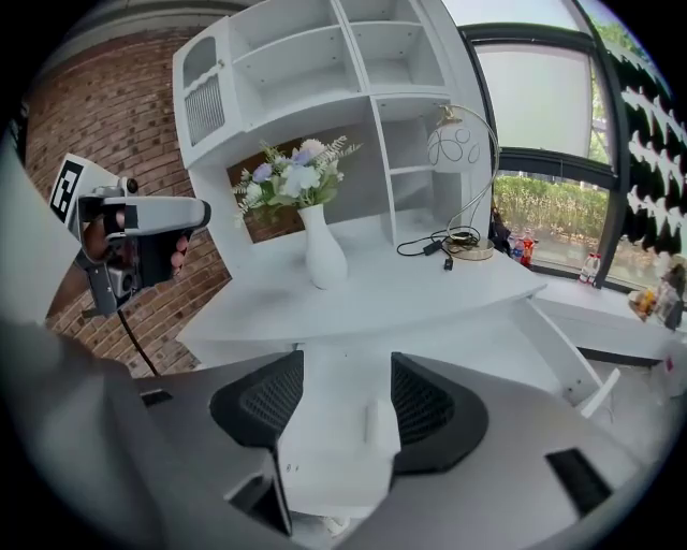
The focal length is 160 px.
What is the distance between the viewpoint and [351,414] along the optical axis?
0.25 m

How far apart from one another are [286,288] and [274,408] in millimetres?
424

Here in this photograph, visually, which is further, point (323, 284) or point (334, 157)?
point (323, 284)

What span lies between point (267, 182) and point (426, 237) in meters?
0.54

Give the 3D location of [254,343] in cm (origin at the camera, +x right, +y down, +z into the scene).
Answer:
(-19.3, 14.8, 30.2)

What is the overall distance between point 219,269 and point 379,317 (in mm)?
924

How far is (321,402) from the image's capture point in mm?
279

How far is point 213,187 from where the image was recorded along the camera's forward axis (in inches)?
21.63

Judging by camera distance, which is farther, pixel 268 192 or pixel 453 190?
pixel 453 190

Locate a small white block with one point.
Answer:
[374,424]

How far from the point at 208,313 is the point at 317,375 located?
15.86 inches

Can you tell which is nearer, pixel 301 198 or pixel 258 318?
pixel 301 198

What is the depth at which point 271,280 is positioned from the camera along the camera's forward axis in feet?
1.73

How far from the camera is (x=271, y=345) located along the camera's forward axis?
0.30 m

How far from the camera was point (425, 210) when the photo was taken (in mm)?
735

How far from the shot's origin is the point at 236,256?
67.8cm

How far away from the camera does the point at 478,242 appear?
16.07 inches

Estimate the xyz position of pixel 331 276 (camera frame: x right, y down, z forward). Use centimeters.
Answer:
(-3.6, 0.7, 39.3)
